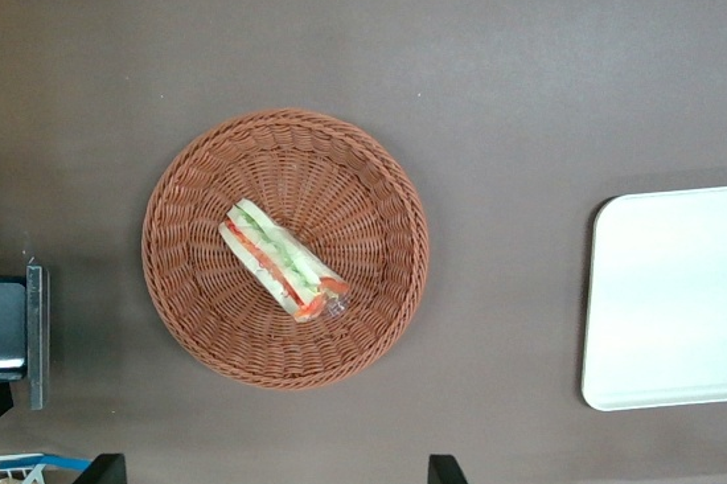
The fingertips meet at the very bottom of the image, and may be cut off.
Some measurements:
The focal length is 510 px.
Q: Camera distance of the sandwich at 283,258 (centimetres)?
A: 48.8
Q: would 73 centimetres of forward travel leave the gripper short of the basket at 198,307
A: No.
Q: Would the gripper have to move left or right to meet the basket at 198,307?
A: left
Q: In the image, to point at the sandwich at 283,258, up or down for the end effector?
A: up
